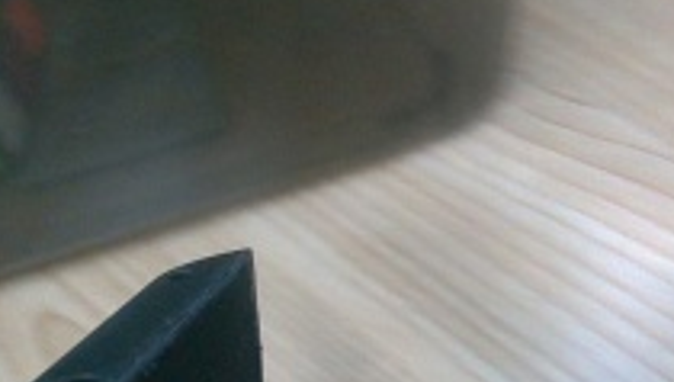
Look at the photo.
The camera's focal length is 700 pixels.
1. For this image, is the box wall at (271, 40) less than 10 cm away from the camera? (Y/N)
N.
